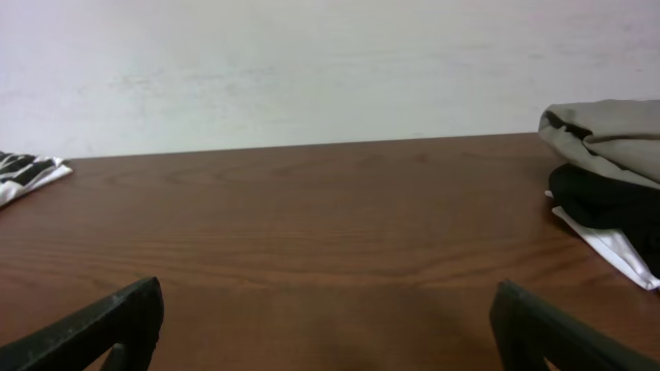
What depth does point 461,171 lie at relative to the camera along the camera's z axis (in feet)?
1.593

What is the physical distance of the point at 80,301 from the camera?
1.109 feet

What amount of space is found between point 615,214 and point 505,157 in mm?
219

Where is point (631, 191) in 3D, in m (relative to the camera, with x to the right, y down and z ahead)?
(0.268, 0.006, 0.291)

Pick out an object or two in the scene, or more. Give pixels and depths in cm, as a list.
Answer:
- shirt (25, 172): 57.2 cm

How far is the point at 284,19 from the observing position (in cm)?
51.8

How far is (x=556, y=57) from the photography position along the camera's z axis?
50.5 centimetres

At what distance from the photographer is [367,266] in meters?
0.342

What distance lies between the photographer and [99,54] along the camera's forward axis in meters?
0.578

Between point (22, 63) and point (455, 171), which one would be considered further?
point (22, 63)

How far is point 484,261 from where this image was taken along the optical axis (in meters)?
0.332

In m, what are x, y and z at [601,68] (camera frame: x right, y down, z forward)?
(0.420, -0.177, 0.506)

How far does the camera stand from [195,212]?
46.0 cm

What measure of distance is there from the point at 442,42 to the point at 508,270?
1.173ft

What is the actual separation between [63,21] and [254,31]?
0.329 metres

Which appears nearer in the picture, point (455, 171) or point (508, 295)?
point (508, 295)

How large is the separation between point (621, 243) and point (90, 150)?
852 mm
